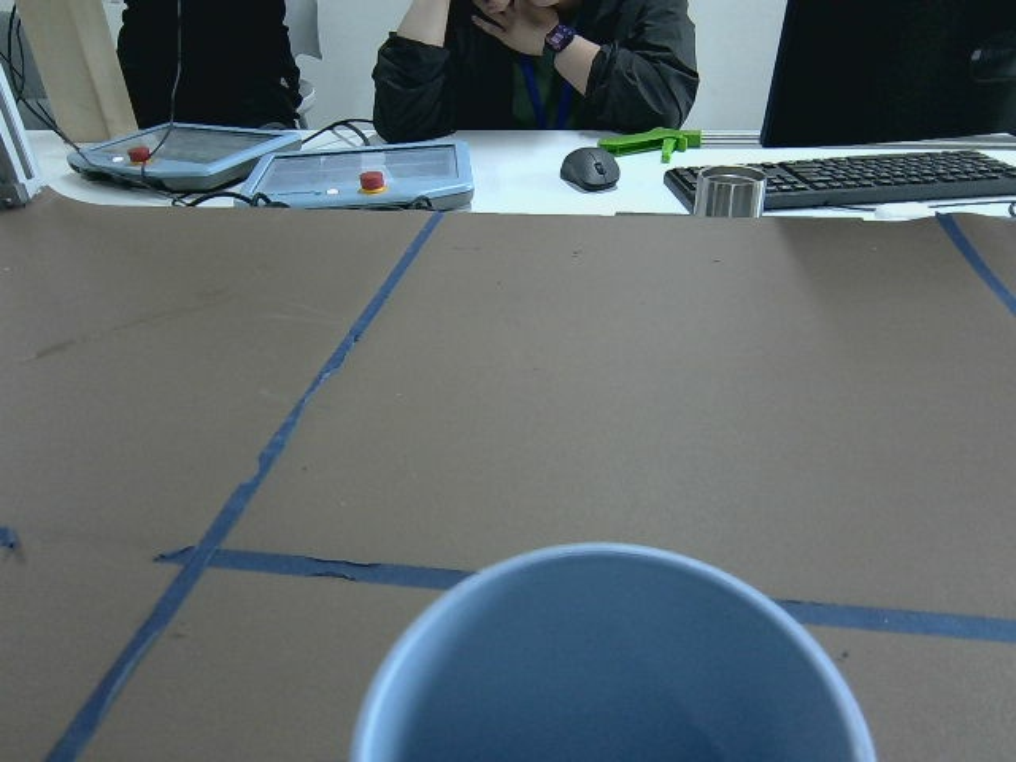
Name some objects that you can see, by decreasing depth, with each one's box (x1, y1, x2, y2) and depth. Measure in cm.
1. wristwatch: [545, 24, 576, 54], 118.7 cm
2. green plastic clamp: [598, 127, 702, 164], 111.0 cm
3. black computer mouse: [560, 146, 619, 190], 98.2 cm
4. black keyboard: [665, 151, 1016, 211], 92.4 cm
5. black computer monitor: [760, 0, 1016, 146], 60.6 cm

